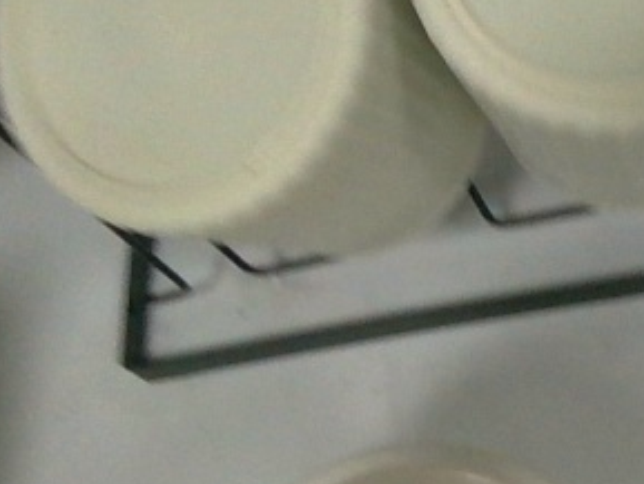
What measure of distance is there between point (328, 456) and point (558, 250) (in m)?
0.102

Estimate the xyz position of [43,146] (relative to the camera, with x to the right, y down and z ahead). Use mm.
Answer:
(-50, -17, 170)

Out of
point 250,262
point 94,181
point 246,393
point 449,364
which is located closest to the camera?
point 94,181

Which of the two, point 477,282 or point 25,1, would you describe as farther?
point 477,282

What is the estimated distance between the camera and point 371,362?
0.983 ft

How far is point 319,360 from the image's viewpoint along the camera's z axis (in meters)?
0.307

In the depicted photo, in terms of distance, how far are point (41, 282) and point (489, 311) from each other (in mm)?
186

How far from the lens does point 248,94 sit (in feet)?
0.513

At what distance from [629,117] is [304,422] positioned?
186 mm

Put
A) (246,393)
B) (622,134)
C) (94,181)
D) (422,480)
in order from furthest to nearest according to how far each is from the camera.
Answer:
(246,393) > (422,480) > (94,181) > (622,134)

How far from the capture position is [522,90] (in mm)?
146

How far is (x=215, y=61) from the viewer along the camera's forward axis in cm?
15.8

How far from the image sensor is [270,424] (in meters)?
0.302

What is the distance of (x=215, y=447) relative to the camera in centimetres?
30.6

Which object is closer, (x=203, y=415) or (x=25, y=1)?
(x=25, y=1)

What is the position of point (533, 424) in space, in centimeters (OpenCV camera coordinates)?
(6.6, 5.7, 26.8)

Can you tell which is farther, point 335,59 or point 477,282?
point 477,282

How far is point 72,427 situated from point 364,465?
0.177 metres

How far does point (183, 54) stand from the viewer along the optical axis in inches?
6.31

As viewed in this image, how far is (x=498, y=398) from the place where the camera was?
276mm

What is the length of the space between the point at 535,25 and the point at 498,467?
0.286 feet

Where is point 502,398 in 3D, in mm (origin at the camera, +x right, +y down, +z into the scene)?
(57, 50, 276)
